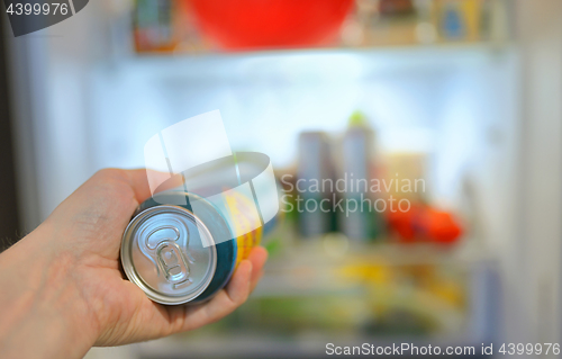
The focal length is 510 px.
Along the camera's viewing axis, the aluminum can located at (186, 245) is 28.2 cm out.
The physical width of the aluminum can located at (186, 245) comes out to 6.4 cm.
The real width of the can rim is roughly 5.4 cm.
The 3D distance between the aluminum can located at (186, 245) and the can rim located at (139, 279) comes to 3.8 cm.
